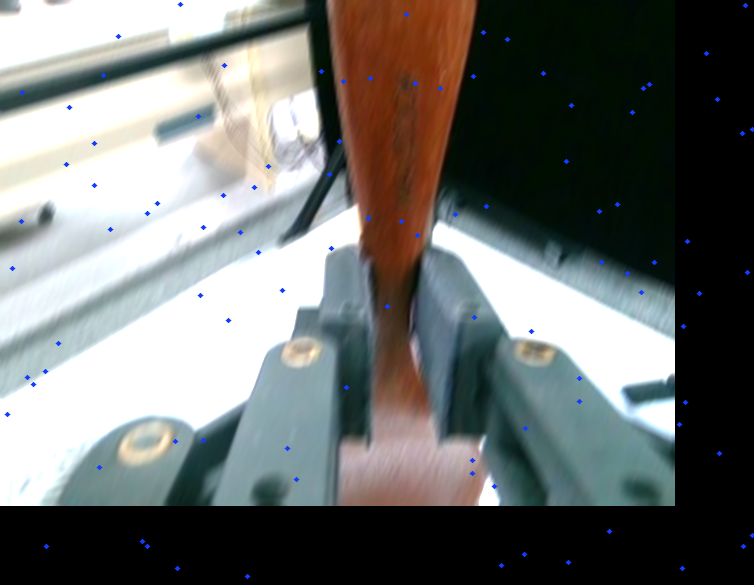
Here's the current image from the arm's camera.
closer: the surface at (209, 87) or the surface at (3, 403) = the surface at (3, 403)
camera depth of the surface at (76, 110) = 1.19 meters
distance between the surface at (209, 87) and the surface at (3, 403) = 1.02 meters
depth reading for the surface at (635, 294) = 1.33 meters
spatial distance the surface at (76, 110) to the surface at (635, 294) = 1.64 meters
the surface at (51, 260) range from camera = 1.50 meters
